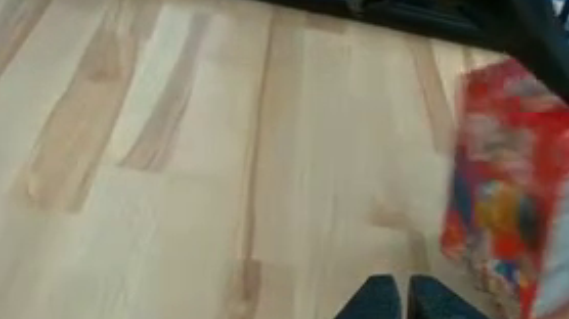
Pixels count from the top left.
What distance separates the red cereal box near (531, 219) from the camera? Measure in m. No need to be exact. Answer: 0.29 m
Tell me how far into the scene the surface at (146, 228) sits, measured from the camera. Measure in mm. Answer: 407 mm
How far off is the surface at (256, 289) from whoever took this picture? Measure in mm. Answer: 385 mm
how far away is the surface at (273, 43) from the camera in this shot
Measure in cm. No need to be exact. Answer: 61 cm
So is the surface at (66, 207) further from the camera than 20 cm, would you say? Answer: yes
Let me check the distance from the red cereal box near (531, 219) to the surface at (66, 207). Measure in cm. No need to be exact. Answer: 27 cm
